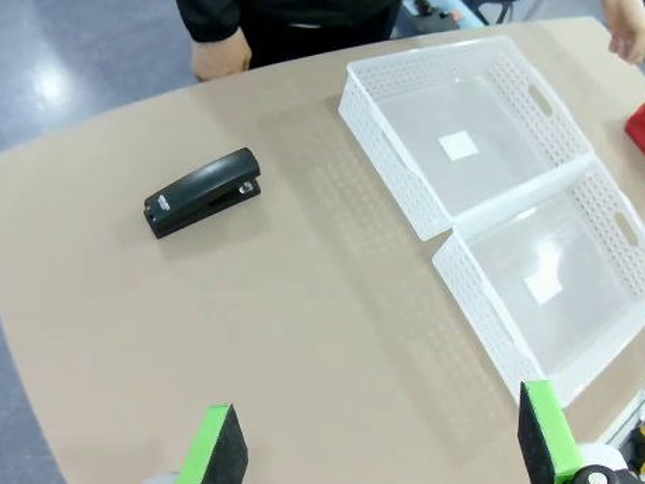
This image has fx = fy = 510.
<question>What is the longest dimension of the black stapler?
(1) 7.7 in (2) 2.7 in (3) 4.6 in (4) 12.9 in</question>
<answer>3</answer>
